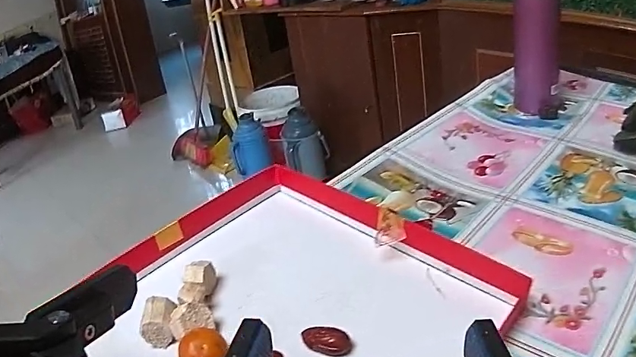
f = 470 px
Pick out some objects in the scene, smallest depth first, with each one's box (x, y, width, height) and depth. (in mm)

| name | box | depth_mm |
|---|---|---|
| brown round nut | [301, 327, 52, 29] | 279 |
| beige chunk | [169, 303, 46, 37] | 285 |
| beige chunk | [178, 283, 31, 21] | 314 |
| beige chunk | [183, 261, 34, 35] | 322 |
| blue thermos | [281, 106, 46, 74] | 1765 |
| blue thermos | [231, 113, 41, 63] | 1771 |
| white bucket | [239, 86, 61, 77] | 1967 |

